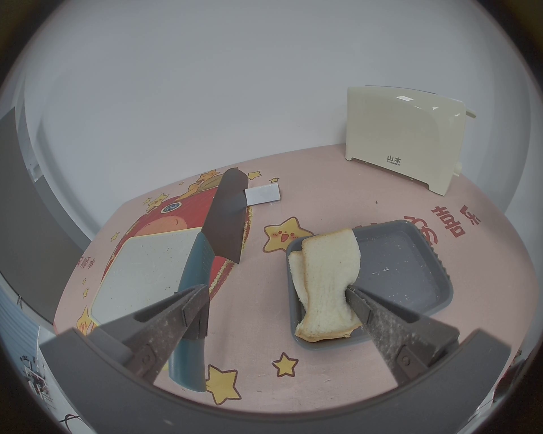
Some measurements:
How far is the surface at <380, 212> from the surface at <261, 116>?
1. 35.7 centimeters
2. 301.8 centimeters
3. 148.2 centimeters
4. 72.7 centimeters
1. 35.7 centimeters
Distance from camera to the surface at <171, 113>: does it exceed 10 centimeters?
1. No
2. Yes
2. Yes
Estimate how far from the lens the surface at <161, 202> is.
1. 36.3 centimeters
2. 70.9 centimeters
1. 36.3 centimeters
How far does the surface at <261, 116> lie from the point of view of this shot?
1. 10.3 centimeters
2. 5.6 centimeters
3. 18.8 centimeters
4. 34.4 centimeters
4. 34.4 centimeters
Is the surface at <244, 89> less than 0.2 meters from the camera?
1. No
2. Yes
1. No
